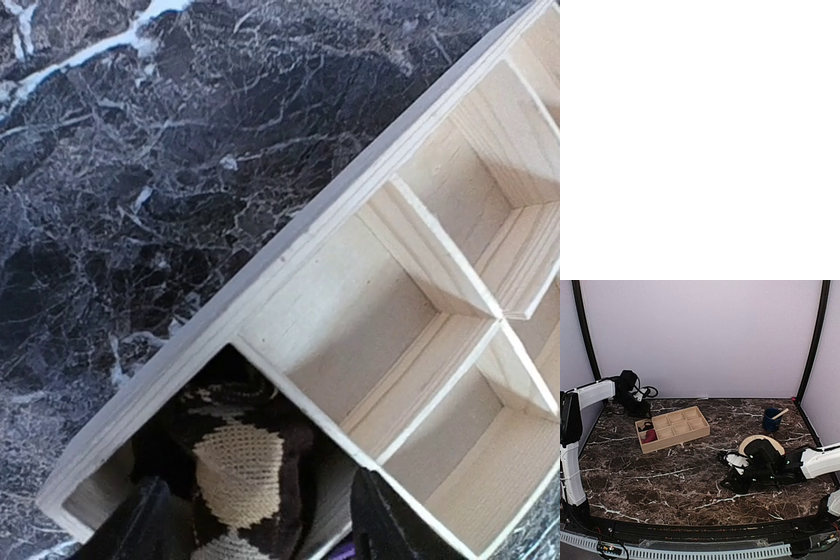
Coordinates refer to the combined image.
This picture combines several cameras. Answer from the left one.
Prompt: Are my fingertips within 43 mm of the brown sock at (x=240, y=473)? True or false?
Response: True.

